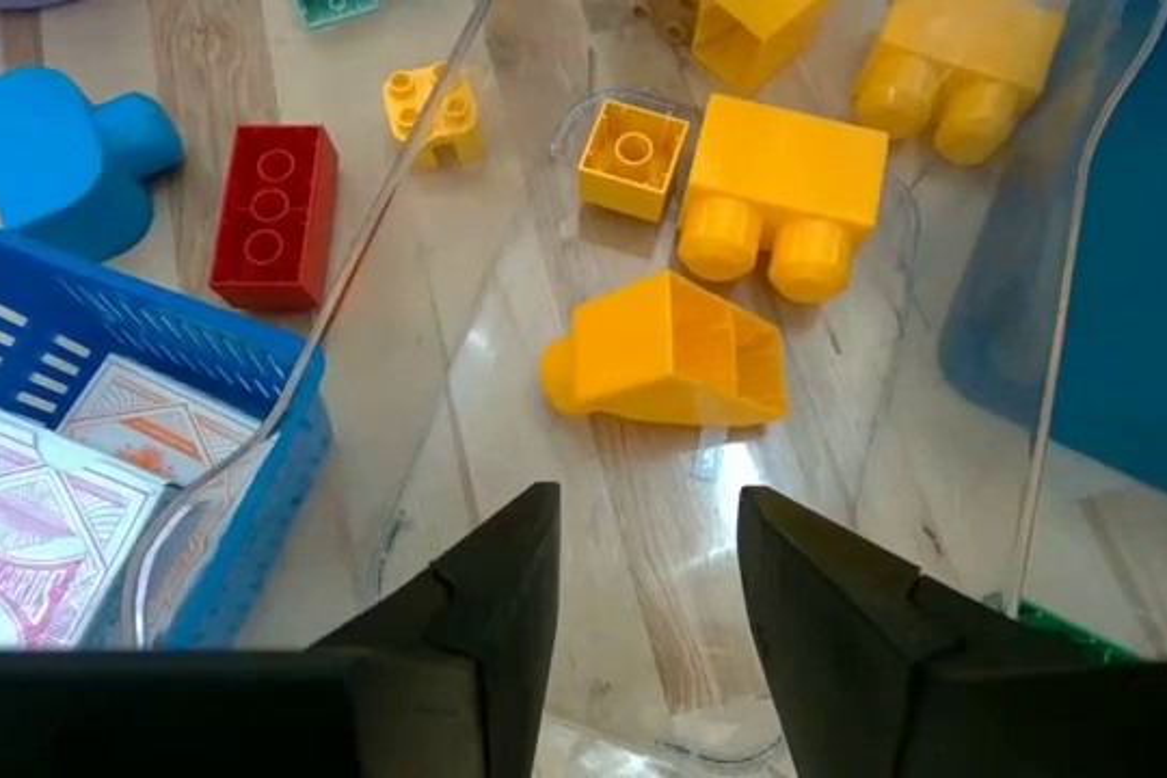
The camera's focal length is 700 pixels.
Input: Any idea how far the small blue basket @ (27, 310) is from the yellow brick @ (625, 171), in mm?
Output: about 197 millimetres
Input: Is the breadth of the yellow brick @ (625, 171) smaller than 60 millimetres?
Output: yes
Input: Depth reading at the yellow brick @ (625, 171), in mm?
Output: about 249 millimetres
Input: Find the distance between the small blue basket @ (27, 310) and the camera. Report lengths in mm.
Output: about 215 millimetres
